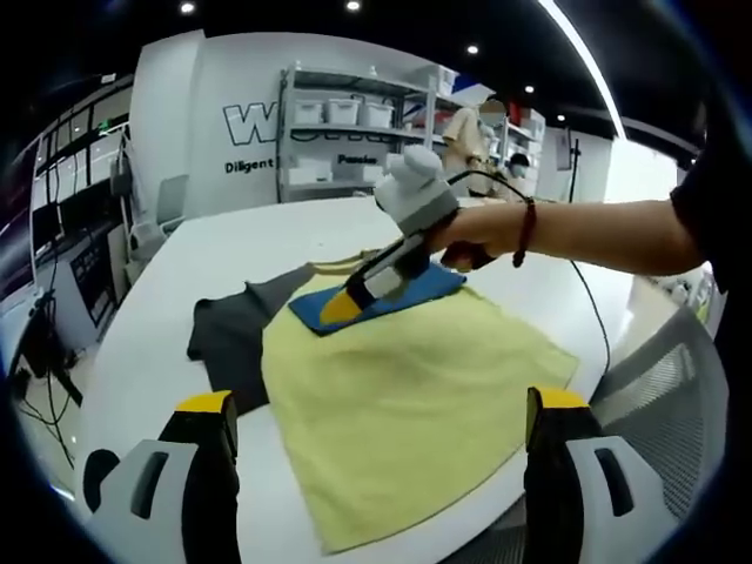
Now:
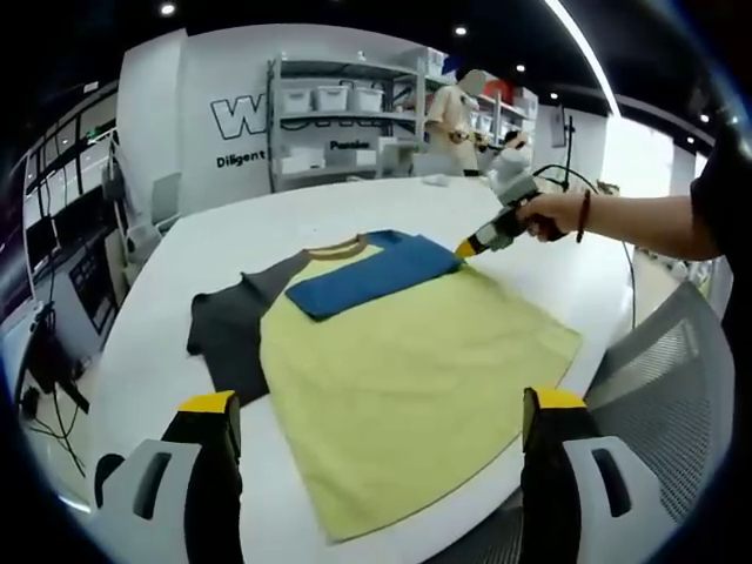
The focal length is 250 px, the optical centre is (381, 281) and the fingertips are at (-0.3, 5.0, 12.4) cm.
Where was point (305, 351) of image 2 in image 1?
[307, 365]
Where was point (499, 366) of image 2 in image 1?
[498, 385]
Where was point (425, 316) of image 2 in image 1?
[426, 336]
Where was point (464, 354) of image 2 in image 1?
[464, 373]
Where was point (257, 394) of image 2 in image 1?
[257, 403]
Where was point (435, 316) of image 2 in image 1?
[436, 336]
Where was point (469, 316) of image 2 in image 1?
[469, 337]
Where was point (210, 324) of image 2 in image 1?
[212, 331]
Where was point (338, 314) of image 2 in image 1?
[341, 330]
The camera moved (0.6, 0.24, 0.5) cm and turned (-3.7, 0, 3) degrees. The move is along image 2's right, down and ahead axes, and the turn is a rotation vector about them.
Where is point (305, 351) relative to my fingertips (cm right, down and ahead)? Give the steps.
In image 1: (307, 365)
Lens distortion: small
Without the rotation = (307, 365) rotated by (3.7, 0, -3) degrees = (312, 351)
Parallax in x = 312 - 305 = 7 px, too small to triangulate
Estimated depth ≈ 25.4 cm
Right of the camera ≈ -8.2 cm
Down from the camera ≈ 7.5 cm
From the fingertips = (right, down, depth) - fingertips = (-8.2, 7.5, 25.4) - (-0.3, 5.0, 12.4) = (-7.9, 2.5, 13.0) cm
Between the fingers? no
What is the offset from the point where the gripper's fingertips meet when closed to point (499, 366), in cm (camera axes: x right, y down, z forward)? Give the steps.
In image 1: (498, 385)
Lens distortion: too large to triangulate
Estimated depth ≈ 23.8 cm
Right of the camera ≈ 12.8 cm
Down from the camera ≈ 9.1 cm
From the fingertips = (right, down, depth) - fingertips = (12.8, 9.1, 23.8) - (-0.3, 5.0, 12.4) = (13.1, 4.1, 11.4) cm
Between the fingers? no
